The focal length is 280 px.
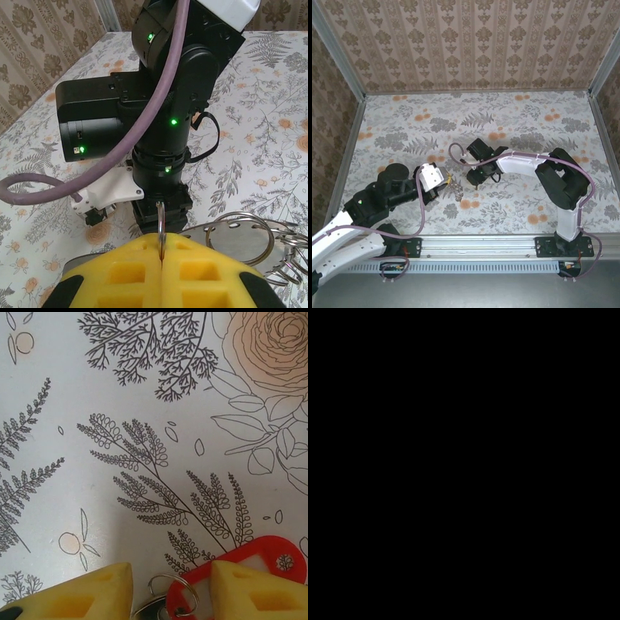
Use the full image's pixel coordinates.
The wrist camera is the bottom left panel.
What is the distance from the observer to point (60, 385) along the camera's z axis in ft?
0.327

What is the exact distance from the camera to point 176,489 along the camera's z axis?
0.310 feet

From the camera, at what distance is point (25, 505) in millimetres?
105

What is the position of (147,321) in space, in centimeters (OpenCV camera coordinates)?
(-0.2, -4.8, 9.3)

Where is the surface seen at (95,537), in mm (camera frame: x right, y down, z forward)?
(-21, 26, 101)

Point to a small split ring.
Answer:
(174, 594)

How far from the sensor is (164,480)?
0.095 m

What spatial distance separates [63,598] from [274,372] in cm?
9.0

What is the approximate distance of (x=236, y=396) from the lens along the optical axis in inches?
3.52

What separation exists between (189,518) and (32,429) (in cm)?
6.5

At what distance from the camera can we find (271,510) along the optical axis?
3.52 inches

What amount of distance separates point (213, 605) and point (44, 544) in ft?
0.211

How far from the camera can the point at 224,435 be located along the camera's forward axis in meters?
0.091

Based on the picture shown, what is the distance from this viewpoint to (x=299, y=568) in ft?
0.290

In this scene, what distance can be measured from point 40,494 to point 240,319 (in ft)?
0.298

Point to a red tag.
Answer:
(274, 556)
